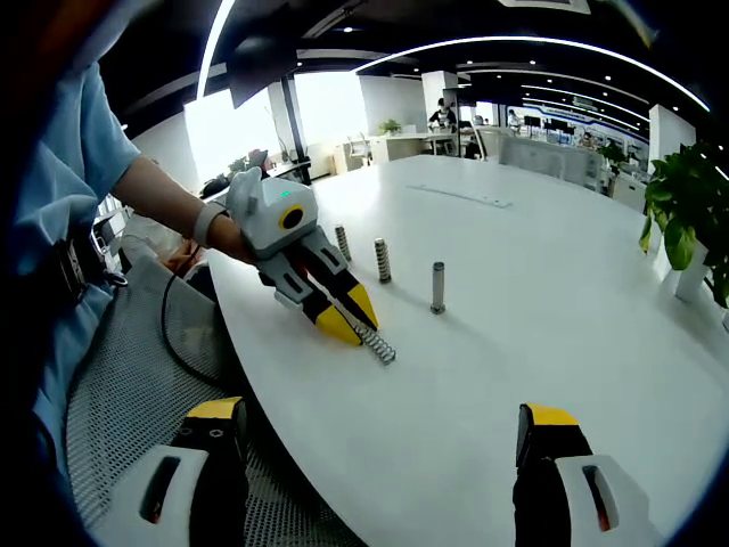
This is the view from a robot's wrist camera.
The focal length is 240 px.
1. Pixel <186, 381>: more than 0.3 meters from the lens or not?
no
2. How far would I have to move to get from pixel <186, 381> to pixel <247, 148> in a straight line?
around 4.412 meters
3. From where this photo was taken, how far away is pixel <275, 230>?
around 0.199 meters
4. How far from the camera would you say pixel <297, 290> is?
around 0.224 meters
